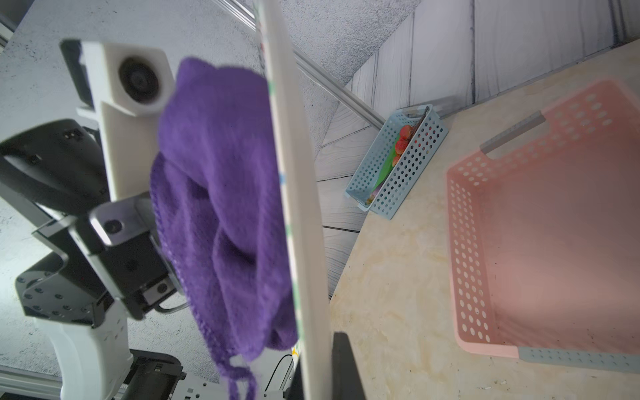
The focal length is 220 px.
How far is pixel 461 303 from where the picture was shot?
302 mm

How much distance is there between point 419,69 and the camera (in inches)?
21.27

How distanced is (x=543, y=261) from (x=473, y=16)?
405 millimetres

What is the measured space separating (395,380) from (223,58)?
781mm

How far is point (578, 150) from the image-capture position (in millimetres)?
313

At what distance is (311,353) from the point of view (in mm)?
63

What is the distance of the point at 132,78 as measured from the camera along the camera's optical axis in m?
0.110

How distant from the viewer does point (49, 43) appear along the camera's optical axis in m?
0.462

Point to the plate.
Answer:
[294, 207]

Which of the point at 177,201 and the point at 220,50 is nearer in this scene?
the point at 177,201

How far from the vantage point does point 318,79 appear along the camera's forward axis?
0.667 m

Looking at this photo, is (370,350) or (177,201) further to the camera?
(370,350)

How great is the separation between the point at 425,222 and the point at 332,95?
451mm

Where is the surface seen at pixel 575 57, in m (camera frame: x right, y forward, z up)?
(0.438, 0.380, 0.244)

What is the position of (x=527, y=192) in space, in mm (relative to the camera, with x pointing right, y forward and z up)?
(327, 348, 27)

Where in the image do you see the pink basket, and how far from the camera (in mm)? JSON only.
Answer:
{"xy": [464, 242], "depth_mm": 349}

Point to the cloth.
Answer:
(221, 207)

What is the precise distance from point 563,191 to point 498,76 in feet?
0.941

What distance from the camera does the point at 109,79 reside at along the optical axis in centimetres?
10.3
